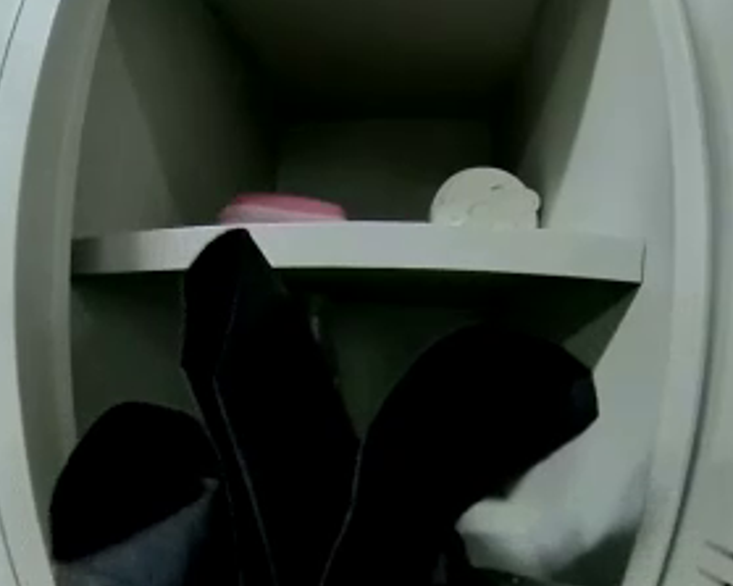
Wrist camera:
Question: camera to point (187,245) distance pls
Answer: About 0.180 metres.

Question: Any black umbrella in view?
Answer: no

